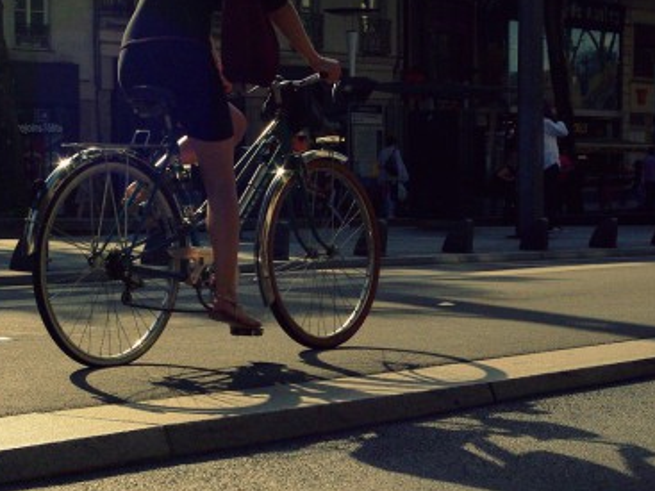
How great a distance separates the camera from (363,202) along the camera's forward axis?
7.79 meters

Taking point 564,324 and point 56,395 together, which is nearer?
point 56,395

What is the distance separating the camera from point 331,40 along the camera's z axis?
48.0 m

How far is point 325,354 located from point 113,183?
1380mm

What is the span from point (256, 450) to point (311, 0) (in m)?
42.9

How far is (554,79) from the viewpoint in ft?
143

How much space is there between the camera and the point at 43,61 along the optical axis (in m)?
42.0

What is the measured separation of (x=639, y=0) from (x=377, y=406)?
53.2 m

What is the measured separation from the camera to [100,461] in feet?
17.5

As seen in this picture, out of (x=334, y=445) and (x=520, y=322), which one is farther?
(x=520, y=322)

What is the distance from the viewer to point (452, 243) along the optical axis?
19721 millimetres

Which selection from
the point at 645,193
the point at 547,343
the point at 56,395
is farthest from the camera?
the point at 645,193

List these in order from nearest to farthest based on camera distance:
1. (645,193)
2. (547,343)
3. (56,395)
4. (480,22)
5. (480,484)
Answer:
(480,484)
(56,395)
(547,343)
(645,193)
(480,22)

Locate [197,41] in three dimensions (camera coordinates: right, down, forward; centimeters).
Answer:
(-47, -73, 682)

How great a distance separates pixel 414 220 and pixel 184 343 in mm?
22902

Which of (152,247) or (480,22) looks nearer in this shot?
(152,247)

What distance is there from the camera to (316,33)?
4734 cm

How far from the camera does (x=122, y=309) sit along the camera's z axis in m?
7.05

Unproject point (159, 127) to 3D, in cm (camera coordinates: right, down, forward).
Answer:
(-66, -46, 746)

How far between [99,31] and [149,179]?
36621 mm

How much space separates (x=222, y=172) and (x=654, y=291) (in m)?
6.15

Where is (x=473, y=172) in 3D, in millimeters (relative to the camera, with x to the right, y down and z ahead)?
(2369, -1183, 30770)

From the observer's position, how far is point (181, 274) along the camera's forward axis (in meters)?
7.02
